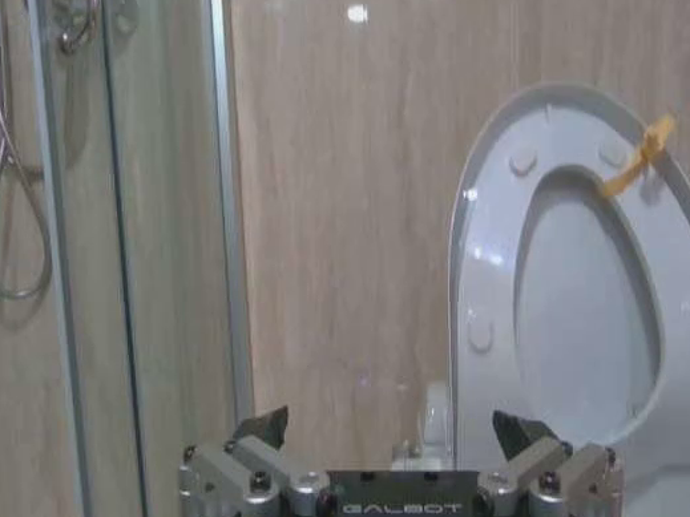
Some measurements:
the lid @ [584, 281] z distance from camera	63 cm
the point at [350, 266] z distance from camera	94 cm
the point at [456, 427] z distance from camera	58 cm
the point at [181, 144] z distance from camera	80 cm
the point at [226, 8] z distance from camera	93 cm
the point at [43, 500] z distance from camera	105 cm
